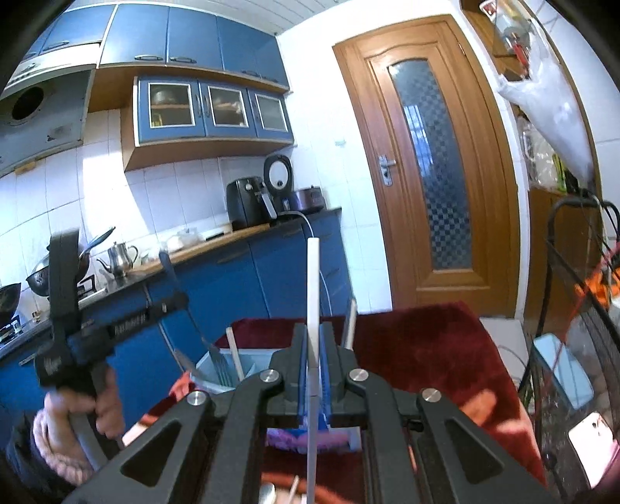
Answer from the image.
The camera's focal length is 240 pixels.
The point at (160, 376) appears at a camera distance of 0.626 m.
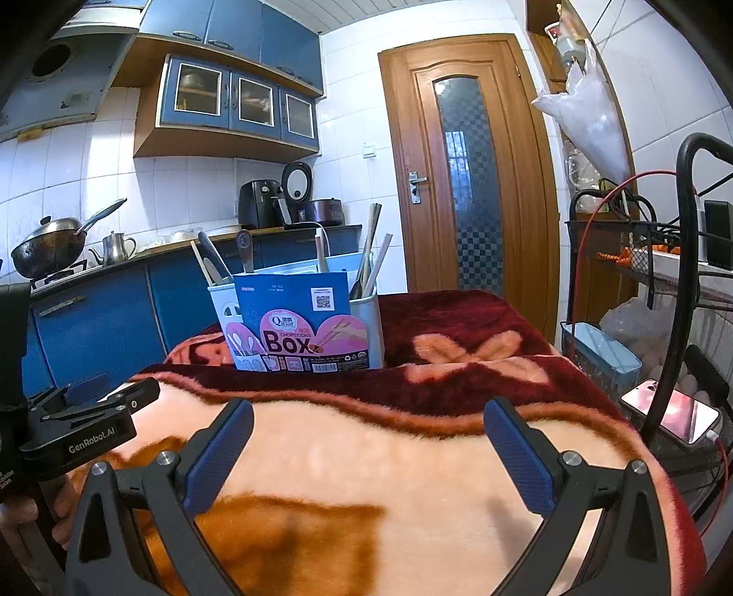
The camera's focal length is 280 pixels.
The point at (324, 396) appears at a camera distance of 0.245 m.
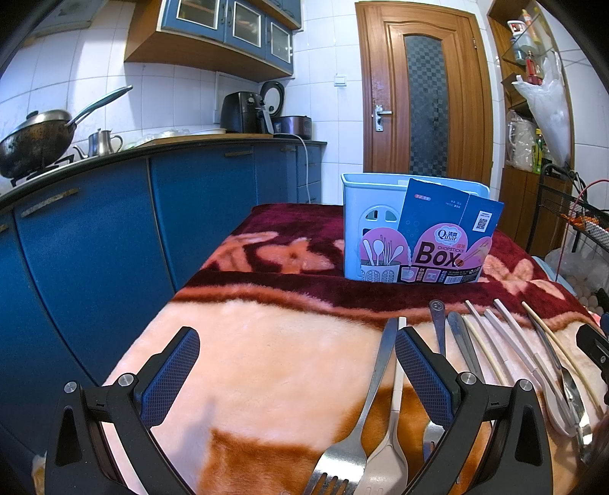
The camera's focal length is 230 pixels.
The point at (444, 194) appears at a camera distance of 0.179 m.
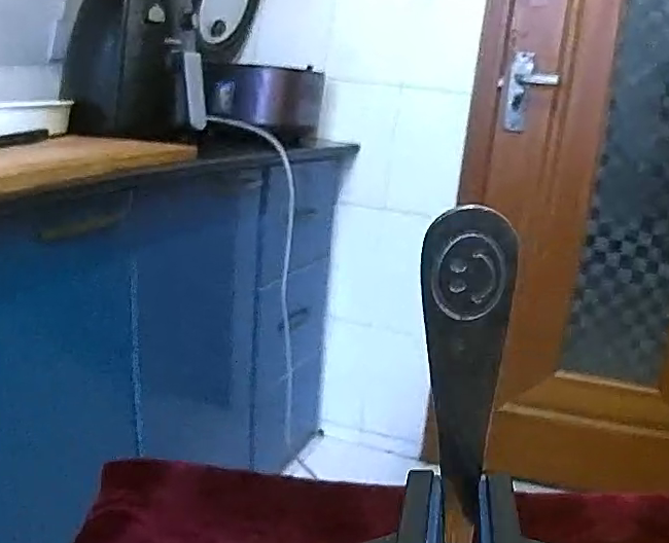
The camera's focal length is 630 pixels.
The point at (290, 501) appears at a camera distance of 0.468 m.
